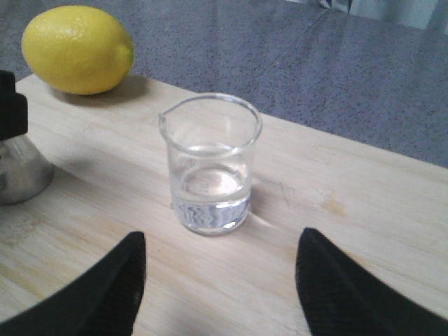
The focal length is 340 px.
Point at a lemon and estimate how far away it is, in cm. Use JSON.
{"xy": [77, 47], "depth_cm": 24.4}
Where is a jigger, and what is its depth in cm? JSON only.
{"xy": [25, 171], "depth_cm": 19.9}
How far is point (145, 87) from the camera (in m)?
0.30
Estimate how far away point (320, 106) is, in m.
0.32
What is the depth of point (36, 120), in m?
0.26
